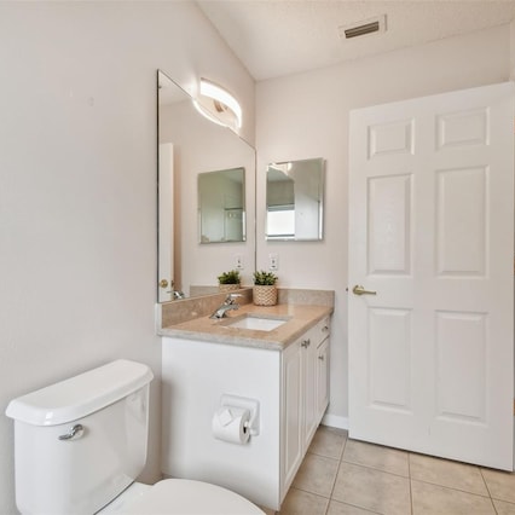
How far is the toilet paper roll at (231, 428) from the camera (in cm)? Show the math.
Edges: (211, 425), (249, 425)
Real size ≈ 14.9 cm
Size in pixels = 249 - 211 = 38 px
Focal length ≈ 330 px
Distance = focal length * real size / size in pixels = 330 * 14.9 / 38 = 129.4 cm
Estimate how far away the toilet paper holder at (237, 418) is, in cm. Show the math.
Edges: (236, 395), (236, 441)
Real size ≈ 19.0 cm
Size in pixels = 441 - 395 = 46 px
Distance = focal length * real size / size in pixels = 330 * 19.0 / 46 = 136.3 cm
